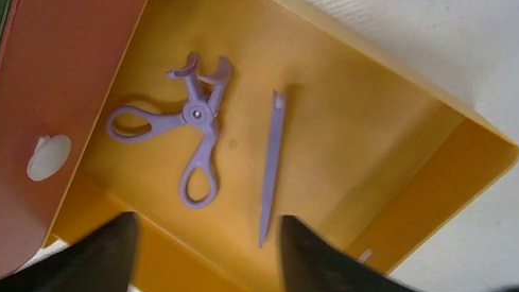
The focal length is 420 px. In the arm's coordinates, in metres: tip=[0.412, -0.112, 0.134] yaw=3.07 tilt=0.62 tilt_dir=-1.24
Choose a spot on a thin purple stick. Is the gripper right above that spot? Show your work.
Thin purple stick: at (270, 168)
Spot straight below the gripper: (264, 146)
Offset right in the picture ≈ 0.004 m
Offset up in the picture ≈ -0.014 m
Picture right, in the arm's axes = (cos(yaw), sin(yaw)) = (cos(3.07), sin(3.07)) = (-0.997, 0.072)
Picture up, in the arm's axes = (-sin(yaw), cos(yaw)) = (-0.072, -0.997)
Move = offset right × picture right + offset up × picture up = 0.004 × (-0.997, 0.072) + (-0.014) × (-0.072, -0.997) = (-0.003, 0.014) m
Goal = tip + move = (0.412, -0.112) + (-0.003, 0.014) = (0.409, -0.098) m
Distance to move = √((-0.003)² + 0.014²) = 0.014 m
Lined up (within 0.02 m)? 0.014 < 0.02, so yes
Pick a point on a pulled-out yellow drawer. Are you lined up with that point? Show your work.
Pulled-out yellow drawer: at (207, 278)
Spot straight below the gripper: (264, 146)
Offset right in the picture ≈ -0.034 m
Offset up in the picture ≈ -0.094 m
Picture right, in the arm's axes = (cos(yaw), sin(yaw)) = (cos(3.07), sin(3.07)) = (-0.997, 0.072)
Picture up, in the arm's axes = (-sin(yaw), cos(yaw)) = (-0.072, -0.997)
Move = offset right × picture right + offset up × picture up = -0.034 × (-0.997, 0.072) + (-0.094) × (-0.072, -0.997) = (0.041, 0.091) m
Goal = tip + move = (0.412, -0.112) + (0.041, 0.091) = (0.453, -0.021) m
Distance to move = √(0.041² + 0.091²) = 0.100 m
Lined up (within 0.02 m)? 0.100 ≥ 0.02, so no
